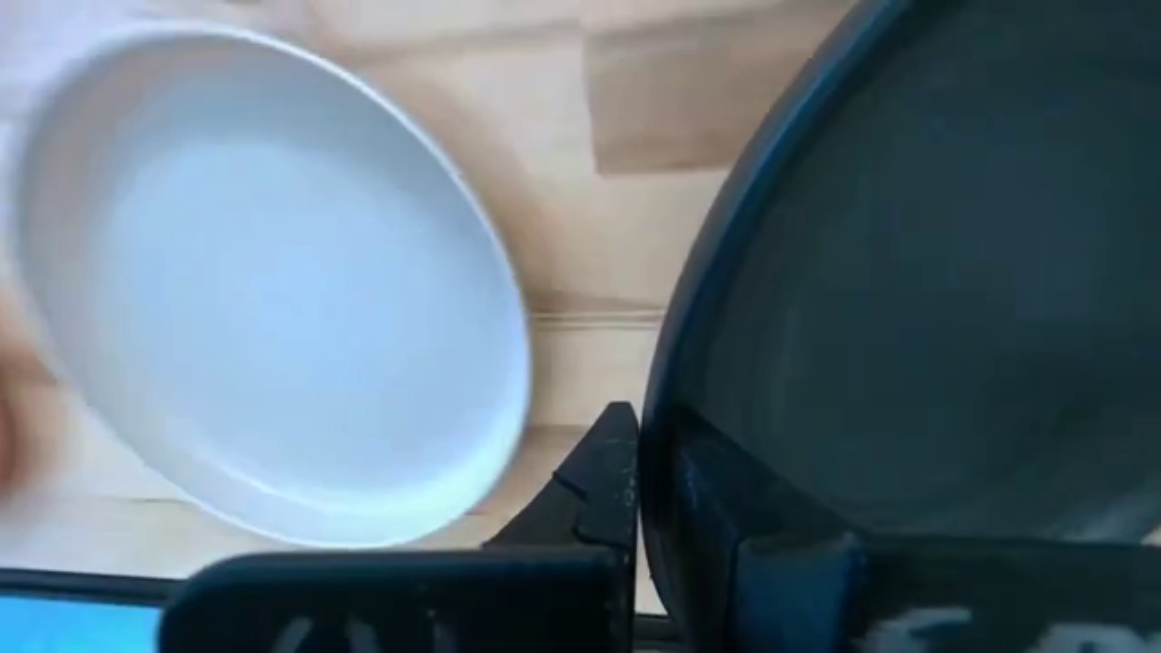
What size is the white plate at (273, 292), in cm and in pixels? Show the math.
True size ≈ 18.5 cm
Edges: (64, 77), (484, 496)
Size in the image = sqrt((484 - 64)^2 + (496 - 77)^2) = 593 px
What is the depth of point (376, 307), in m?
0.208
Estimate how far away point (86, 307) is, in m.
0.227
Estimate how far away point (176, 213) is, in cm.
20.6
